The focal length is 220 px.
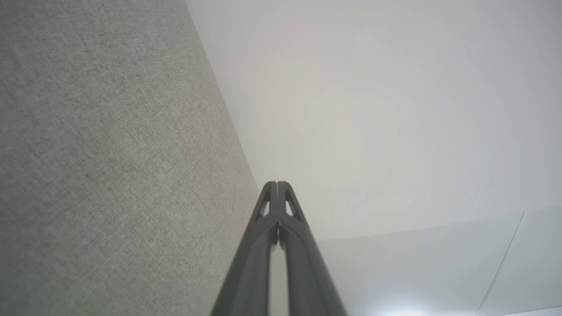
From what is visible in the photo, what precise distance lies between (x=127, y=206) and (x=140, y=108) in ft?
0.289

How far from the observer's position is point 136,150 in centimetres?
17.7

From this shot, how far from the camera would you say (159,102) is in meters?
0.216

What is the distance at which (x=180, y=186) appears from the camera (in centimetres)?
22.1

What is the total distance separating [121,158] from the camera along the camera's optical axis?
163 mm

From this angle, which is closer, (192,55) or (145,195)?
(145,195)

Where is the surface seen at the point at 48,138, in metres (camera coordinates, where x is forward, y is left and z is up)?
(0.119, 0.137, 0.018)

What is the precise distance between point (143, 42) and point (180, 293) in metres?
0.249

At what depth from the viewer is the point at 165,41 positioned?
0.252m

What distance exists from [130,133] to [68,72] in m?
0.055

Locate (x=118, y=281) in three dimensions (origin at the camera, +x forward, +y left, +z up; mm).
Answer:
(144, 113, -80)

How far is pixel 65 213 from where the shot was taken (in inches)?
4.79

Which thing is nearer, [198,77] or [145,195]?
[145,195]

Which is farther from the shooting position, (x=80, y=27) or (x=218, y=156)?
(x=218, y=156)

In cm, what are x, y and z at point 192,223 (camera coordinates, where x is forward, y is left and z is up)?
(22.6, 9.4, -5.9)

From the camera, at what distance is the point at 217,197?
0.937 feet

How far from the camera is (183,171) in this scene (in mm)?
229

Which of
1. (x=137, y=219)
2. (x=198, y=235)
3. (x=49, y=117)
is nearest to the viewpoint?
(x=49, y=117)

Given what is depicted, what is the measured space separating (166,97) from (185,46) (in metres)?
0.128

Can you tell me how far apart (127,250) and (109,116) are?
102mm

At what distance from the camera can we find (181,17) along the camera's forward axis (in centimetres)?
31.4

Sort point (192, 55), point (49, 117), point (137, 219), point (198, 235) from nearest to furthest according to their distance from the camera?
point (49, 117)
point (137, 219)
point (198, 235)
point (192, 55)
